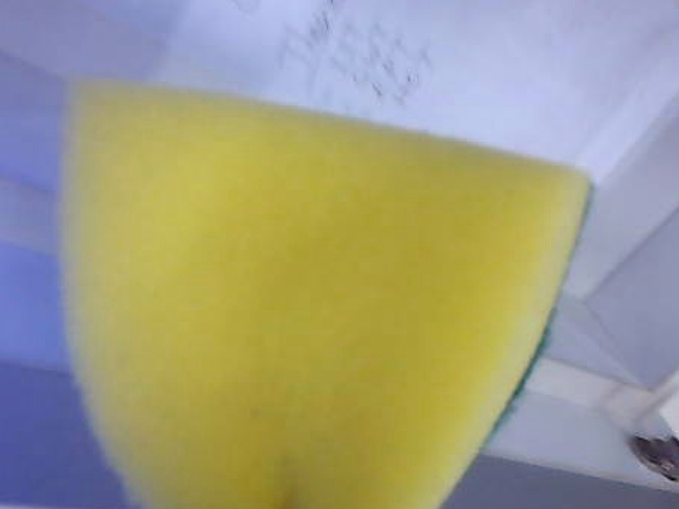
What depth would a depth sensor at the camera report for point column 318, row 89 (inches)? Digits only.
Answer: 9.5
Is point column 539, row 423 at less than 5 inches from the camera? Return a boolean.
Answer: false
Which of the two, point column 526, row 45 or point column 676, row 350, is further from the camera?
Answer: point column 676, row 350
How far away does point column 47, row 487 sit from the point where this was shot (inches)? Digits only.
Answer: 5.3
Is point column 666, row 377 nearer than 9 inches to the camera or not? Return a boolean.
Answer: false
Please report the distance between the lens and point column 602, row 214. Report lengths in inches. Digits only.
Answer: 12.5
